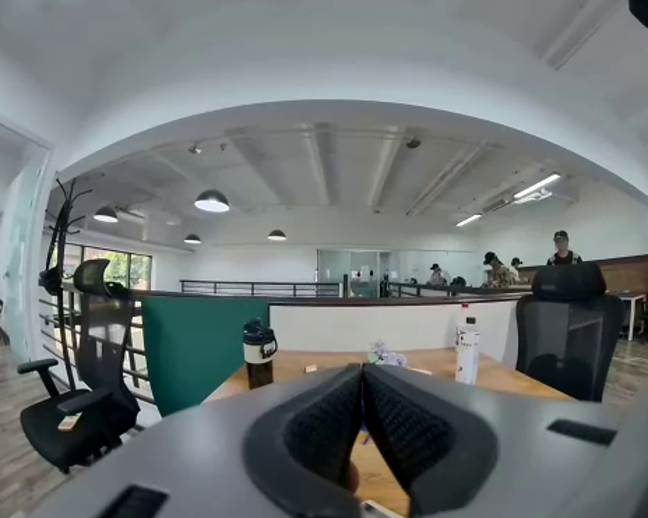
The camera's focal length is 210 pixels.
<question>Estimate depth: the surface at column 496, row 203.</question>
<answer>Close to 151.9 in.</answer>
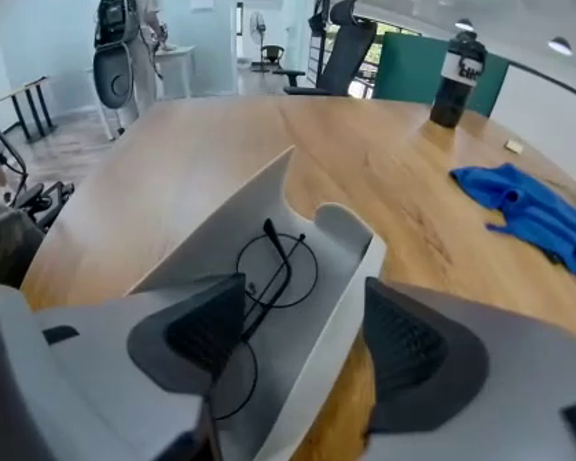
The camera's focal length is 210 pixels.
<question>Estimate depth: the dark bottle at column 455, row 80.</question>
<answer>Close to 10.4 in.</answer>
